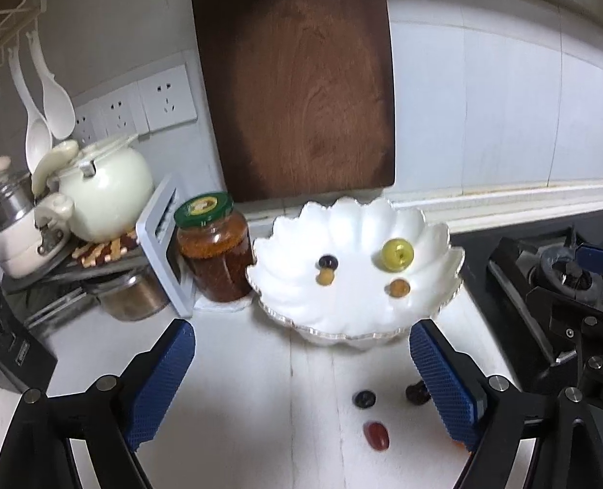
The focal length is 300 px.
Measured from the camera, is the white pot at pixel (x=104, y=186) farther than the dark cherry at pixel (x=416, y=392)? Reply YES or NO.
YES.
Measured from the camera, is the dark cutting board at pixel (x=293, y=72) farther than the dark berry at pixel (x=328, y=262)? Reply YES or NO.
NO.
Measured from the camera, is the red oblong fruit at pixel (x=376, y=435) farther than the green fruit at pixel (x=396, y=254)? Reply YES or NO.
NO.
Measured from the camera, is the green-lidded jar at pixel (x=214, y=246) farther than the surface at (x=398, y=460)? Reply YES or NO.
YES.
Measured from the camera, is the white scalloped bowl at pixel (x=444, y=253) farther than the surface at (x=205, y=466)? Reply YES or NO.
YES.
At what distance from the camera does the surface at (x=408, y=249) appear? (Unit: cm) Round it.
Looking through the camera, the surface at (x=408, y=249) is about 40 cm away.
